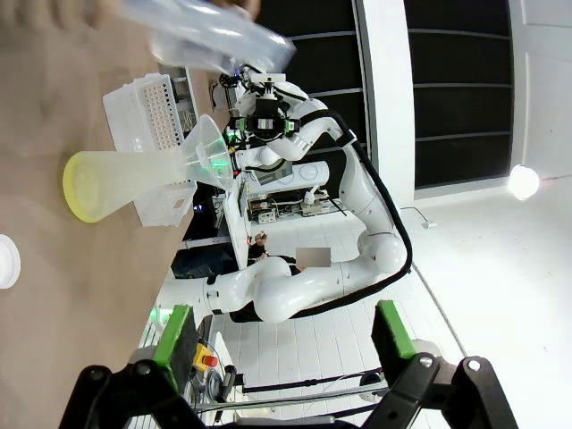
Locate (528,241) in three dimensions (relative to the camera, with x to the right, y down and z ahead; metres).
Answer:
(3.402, 0.298, 3.605)

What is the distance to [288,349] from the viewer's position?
298.2 centimetres

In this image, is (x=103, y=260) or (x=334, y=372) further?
(x=334, y=372)

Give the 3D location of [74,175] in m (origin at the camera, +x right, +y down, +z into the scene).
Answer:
(-0.280, -0.060, 0.365)

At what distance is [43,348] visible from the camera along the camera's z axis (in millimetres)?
267

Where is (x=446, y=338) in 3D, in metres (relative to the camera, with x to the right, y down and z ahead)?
(1.583, 1.154, 2.755)

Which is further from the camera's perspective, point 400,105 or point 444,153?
point 444,153

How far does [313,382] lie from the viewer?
1451 mm

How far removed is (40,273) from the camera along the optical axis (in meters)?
0.293

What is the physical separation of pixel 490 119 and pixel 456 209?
5.918ft

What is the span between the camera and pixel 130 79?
60.0 centimetres

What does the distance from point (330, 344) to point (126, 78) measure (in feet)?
9.525

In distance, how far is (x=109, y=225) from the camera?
0.473m

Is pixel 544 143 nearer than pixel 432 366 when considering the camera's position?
No

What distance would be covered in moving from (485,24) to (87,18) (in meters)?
5.758

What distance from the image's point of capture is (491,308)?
2884 millimetres

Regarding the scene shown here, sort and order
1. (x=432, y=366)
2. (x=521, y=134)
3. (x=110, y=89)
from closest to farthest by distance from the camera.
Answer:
1. (x=432, y=366)
2. (x=110, y=89)
3. (x=521, y=134)

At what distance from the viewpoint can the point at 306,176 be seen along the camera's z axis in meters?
3.903

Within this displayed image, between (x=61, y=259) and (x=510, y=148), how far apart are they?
6624mm

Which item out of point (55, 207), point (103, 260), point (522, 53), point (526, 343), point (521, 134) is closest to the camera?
point (55, 207)

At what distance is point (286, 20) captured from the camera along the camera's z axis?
3908 mm

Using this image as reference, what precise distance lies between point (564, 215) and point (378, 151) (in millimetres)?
3358

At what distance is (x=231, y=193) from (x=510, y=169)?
568.0cm
